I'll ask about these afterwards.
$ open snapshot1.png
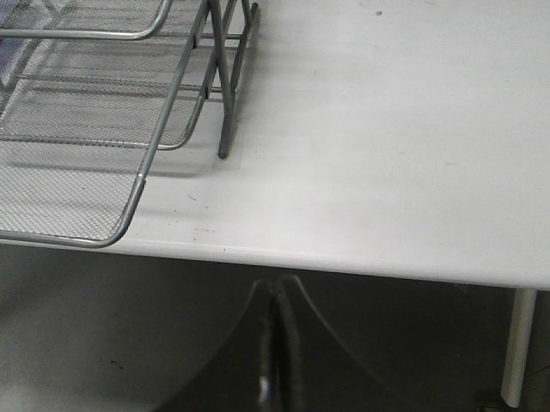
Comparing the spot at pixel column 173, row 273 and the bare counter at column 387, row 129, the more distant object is the spot at pixel column 173, row 273.
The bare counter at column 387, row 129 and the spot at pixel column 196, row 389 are 44.7 centimeters apart.
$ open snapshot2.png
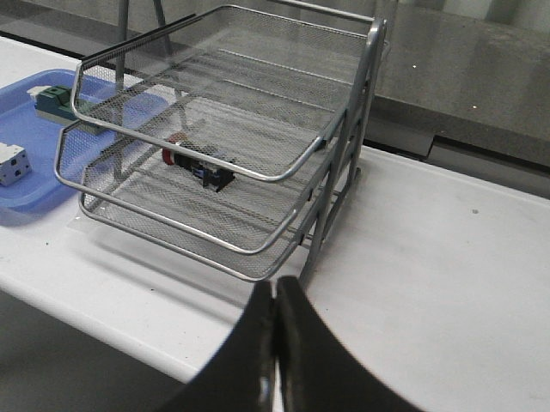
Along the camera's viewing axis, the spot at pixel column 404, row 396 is 38.7 centimeters out.
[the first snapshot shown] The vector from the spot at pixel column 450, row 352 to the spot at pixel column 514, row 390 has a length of 14.9 centimeters.
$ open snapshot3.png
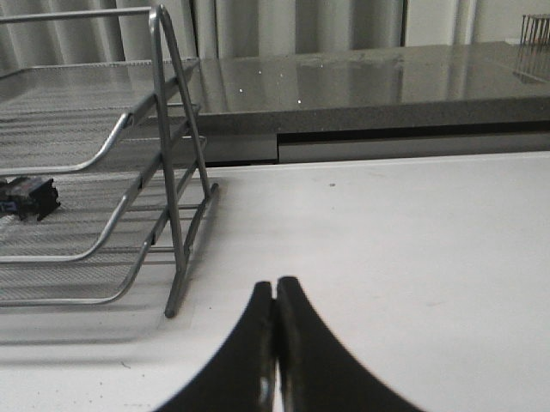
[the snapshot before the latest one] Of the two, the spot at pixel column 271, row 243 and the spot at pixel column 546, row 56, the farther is the spot at pixel column 546, row 56.
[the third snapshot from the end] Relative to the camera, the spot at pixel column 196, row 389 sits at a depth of 6.6 centimeters.
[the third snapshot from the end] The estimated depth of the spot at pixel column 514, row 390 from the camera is 85.9 centimeters.
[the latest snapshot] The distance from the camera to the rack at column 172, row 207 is 42.3 centimeters.
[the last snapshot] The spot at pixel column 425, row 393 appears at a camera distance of 31.0 centimeters.
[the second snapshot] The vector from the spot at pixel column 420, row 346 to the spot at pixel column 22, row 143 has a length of 58.8 centimeters.
